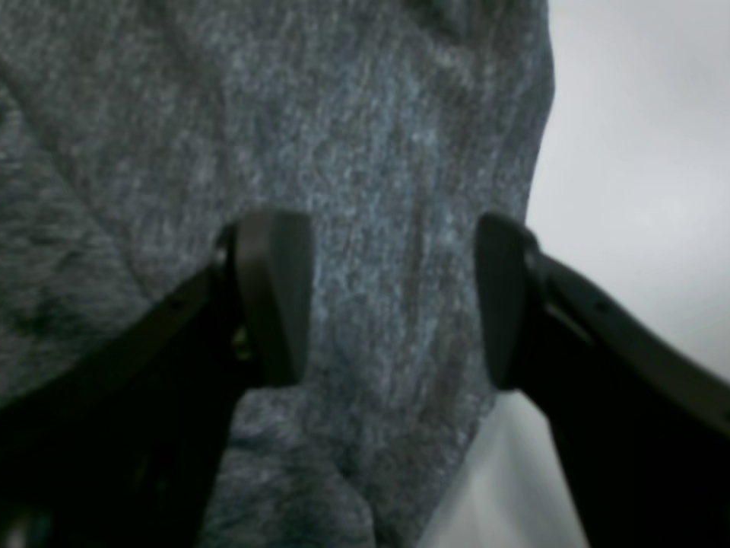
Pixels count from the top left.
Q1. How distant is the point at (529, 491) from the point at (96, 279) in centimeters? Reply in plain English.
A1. Estimated: 17.3 centimetres.

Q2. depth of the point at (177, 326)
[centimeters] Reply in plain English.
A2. Close to 7.3 centimetres.

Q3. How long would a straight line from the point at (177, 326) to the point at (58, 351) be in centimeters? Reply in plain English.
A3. Roughly 8.7 centimetres.

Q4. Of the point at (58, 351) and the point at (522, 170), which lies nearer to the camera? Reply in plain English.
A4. The point at (58, 351) is closer.

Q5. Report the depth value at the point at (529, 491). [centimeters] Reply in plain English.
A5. Close to 16.0 centimetres.

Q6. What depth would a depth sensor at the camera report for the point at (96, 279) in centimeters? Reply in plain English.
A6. Close to 13.7 centimetres.

